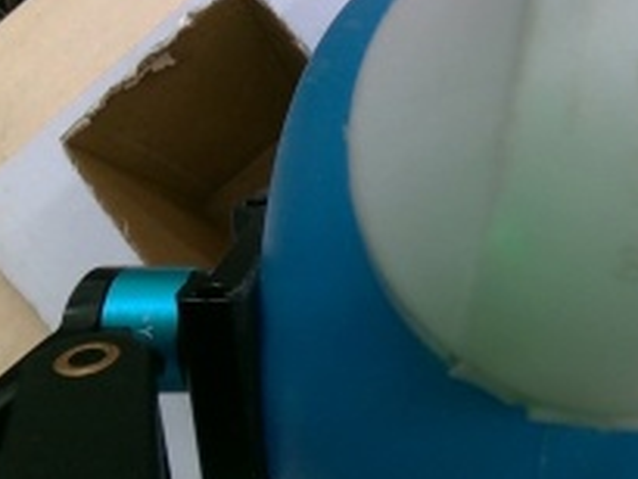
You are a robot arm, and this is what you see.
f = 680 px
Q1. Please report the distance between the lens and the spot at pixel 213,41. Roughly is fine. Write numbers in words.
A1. three hundred one millimetres

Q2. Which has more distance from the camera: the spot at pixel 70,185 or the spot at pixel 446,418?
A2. the spot at pixel 70,185

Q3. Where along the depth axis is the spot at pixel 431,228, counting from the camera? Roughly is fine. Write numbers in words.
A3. sixty-two millimetres

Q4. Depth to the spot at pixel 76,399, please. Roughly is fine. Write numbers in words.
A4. seventy-one millimetres

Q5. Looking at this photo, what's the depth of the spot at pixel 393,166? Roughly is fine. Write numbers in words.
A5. sixty-four millimetres

